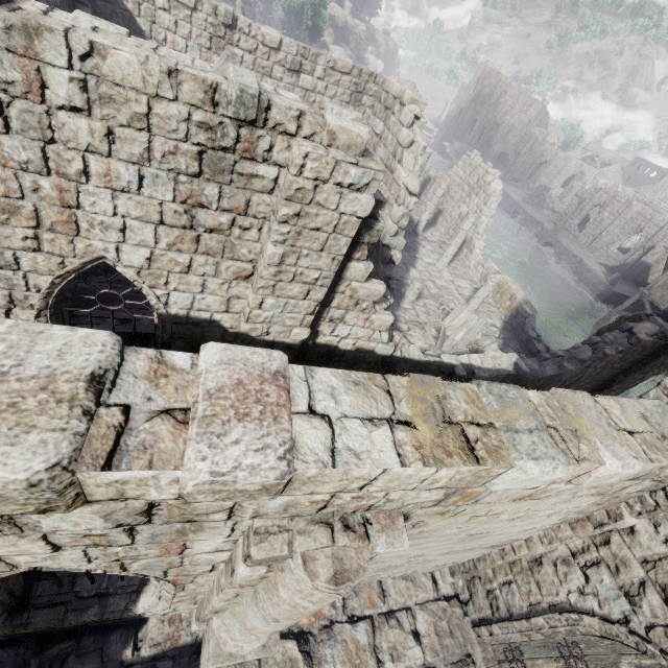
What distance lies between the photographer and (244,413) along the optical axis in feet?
6.48

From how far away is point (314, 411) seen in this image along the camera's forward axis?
2207 millimetres

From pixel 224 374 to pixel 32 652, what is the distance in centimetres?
635

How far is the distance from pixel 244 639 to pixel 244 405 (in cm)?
432

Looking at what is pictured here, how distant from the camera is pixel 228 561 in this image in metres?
3.25

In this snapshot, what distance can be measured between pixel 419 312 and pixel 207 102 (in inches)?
500

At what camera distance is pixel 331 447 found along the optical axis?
2.07 m

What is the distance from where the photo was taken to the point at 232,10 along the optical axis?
33.4 ft

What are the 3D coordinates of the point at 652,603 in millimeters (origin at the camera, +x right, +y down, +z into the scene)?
(4363, 3692, 4570)

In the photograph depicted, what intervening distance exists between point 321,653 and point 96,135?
28.7 ft

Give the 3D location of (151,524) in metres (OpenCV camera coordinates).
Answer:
(-1.20, 1.26, 2.20)

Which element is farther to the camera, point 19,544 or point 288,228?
point 288,228

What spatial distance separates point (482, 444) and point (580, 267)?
147 ft

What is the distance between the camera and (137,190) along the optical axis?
4488mm

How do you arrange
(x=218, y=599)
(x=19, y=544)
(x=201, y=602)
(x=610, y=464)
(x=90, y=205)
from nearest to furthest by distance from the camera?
1. (x=19, y=544)
2. (x=610, y=464)
3. (x=218, y=599)
4. (x=90, y=205)
5. (x=201, y=602)

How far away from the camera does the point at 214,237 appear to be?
5223 millimetres

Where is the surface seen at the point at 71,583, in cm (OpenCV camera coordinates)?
(-363, 346, 462)

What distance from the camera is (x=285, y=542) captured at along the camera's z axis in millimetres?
2484

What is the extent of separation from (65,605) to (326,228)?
21.1 feet

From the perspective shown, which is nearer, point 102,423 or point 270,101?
point 102,423

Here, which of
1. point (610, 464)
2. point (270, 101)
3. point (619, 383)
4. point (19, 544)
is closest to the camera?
point (19, 544)

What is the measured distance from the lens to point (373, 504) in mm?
2684
